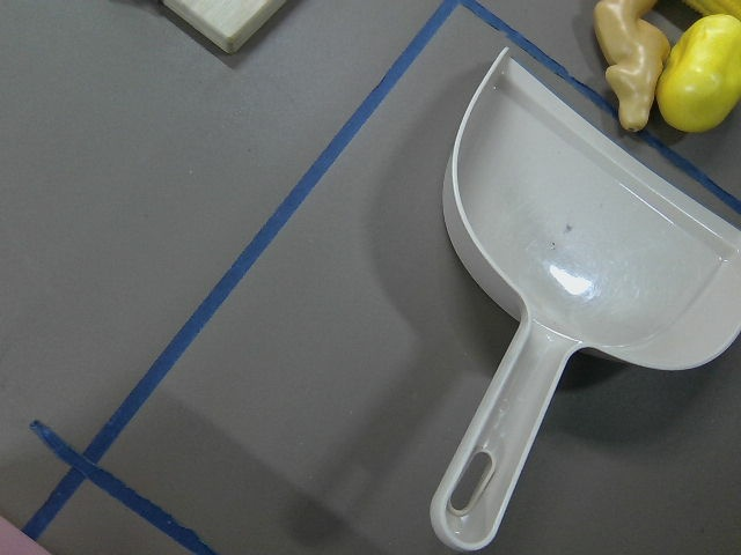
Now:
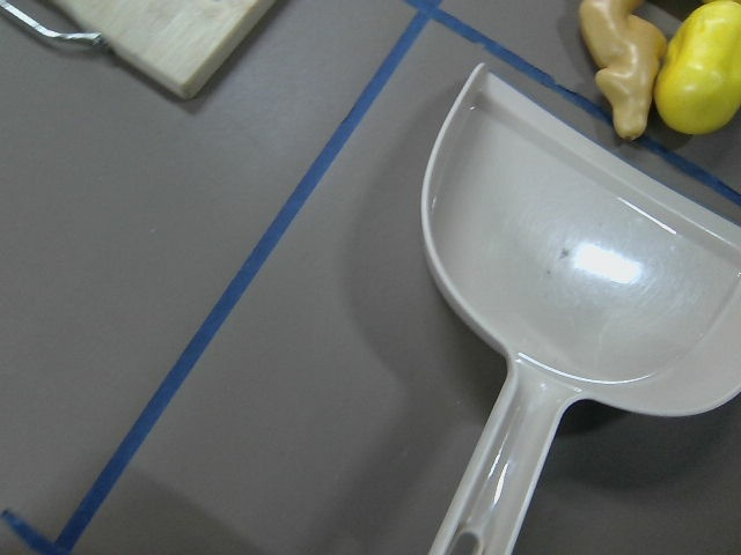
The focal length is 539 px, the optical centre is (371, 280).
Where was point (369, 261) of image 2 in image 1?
[392, 219]
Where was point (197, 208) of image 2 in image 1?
[234, 156]
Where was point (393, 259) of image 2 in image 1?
[413, 219]
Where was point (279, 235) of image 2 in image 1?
[310, 187]
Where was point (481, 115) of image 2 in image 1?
[501, 95]
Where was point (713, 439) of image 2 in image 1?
[689, 404]
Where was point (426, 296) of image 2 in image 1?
[442, 256]
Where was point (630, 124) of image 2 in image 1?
[634, 117]
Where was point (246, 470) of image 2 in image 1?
[266, 401]
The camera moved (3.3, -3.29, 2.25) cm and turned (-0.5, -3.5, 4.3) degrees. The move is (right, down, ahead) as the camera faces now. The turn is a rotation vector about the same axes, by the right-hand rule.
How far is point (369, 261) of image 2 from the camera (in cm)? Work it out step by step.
In image 1: (392, 219)
Lens distortion: small
Without the rotation = (392, 219) rotated by (0.5, 3.5, -4.3) degrees = (420, 211)
Disparity in x = 420 - 369 = 51 px
Pixels from centre = 420 - 371 = 49 px
Depth = (focal length · move right - pixels from centre · move ahead) / disparity = (539 · 3.3 - 49 · 2.25) / 51 = (1778.7 - 110.25) / 51 = 1668.45 / 51 = 32.7 cm
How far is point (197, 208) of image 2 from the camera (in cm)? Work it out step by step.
In image 1: (234, 156)
Lens distortion: small
Without the rotation = (234, 156) rotated by (0.5, 3.5, -4.3) degrees = (259, 162)
Disparity in x = 259 - 197 = 62 px
Pixels from centre = 259 - 371 = -112 px
Depth = (focal length · move right - pixels from centre · move ahead) / disparity = (539 · 3.3 - (-112) · 2.25) / 62 = (1778.7 - (-252)) / 62 = 2030.7 / 62 = 32.8 cm
